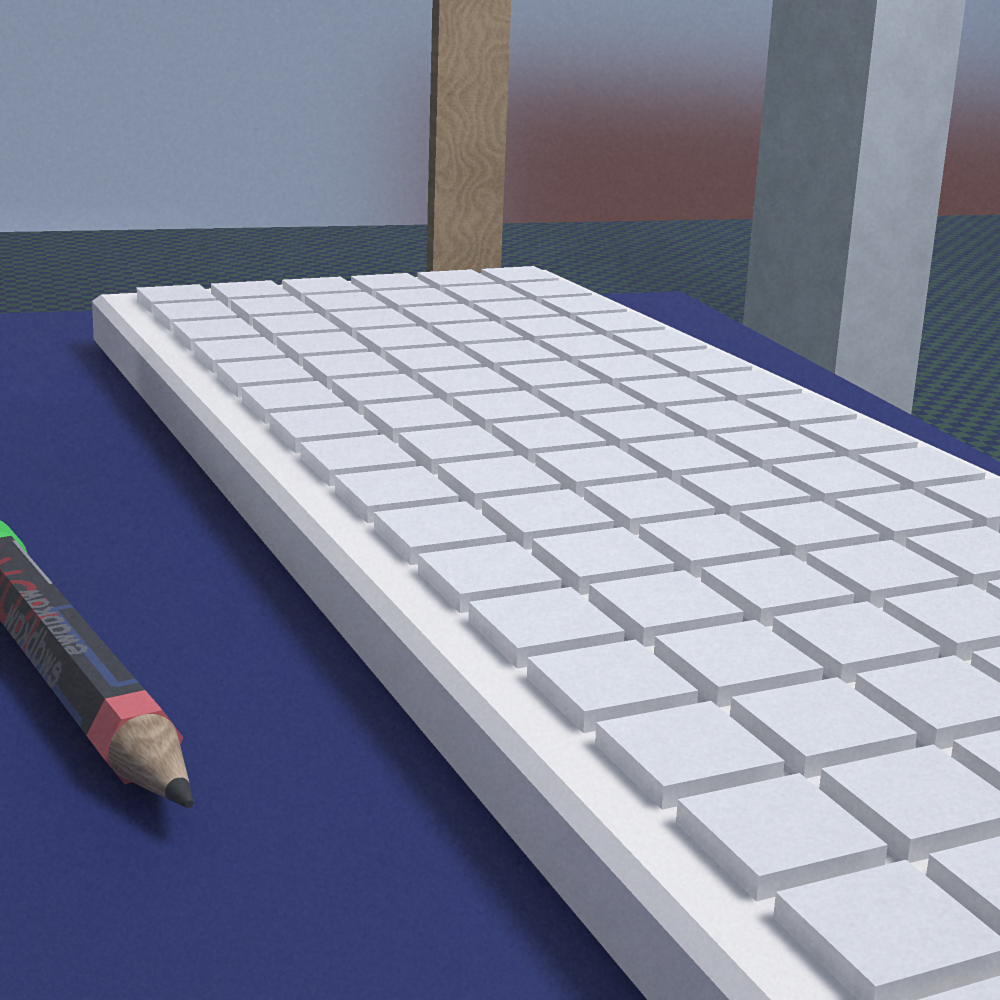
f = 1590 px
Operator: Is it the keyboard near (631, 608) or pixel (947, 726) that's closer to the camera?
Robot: pixel (947, 726)
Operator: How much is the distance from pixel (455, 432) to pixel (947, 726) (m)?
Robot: 0.127 metres
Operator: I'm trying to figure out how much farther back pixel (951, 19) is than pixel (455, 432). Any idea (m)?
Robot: 2.373 metres
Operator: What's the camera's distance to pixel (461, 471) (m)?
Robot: 0.275 metres
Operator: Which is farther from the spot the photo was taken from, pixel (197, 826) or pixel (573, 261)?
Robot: pixel (573, 261)
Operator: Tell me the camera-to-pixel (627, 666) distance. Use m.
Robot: 0.204 metres
